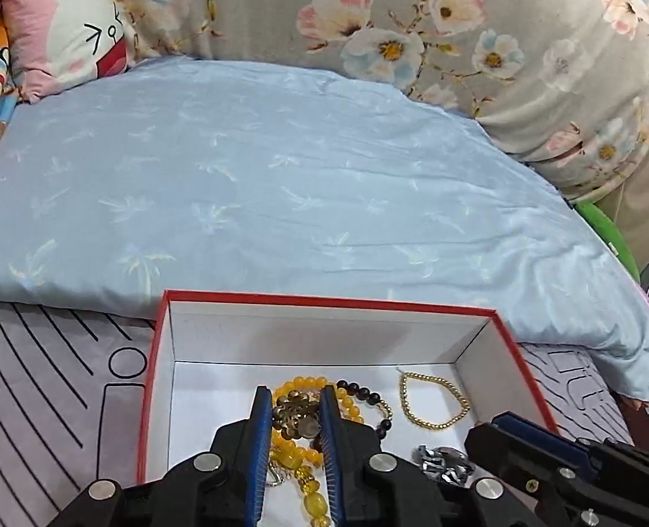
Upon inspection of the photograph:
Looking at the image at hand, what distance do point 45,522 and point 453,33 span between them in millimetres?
1151

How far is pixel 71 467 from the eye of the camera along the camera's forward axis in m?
0.130

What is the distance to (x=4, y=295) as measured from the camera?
0.568 ft

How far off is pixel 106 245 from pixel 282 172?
21.2cm

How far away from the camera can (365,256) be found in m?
0.300

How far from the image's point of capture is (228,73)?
2.363 feet

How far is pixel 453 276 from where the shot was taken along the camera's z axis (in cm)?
31.2

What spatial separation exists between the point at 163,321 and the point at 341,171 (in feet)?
1.044

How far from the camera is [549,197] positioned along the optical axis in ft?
2.708

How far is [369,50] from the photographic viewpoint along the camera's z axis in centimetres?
82.8

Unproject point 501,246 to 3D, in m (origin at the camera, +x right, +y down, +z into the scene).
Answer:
(0.228, -0.027, 0.410)

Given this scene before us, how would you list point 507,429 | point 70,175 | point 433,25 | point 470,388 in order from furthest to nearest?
1. point 433,25
2. point 70,175
3. point 470,388
4. point 507,429

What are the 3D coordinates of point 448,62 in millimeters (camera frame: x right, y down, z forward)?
(366, -587, 848)

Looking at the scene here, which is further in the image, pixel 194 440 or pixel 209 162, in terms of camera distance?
pixel 209 162

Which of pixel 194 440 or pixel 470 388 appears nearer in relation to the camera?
pixel 194 440

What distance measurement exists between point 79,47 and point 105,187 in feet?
1.664

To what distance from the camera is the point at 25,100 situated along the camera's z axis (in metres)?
0.421
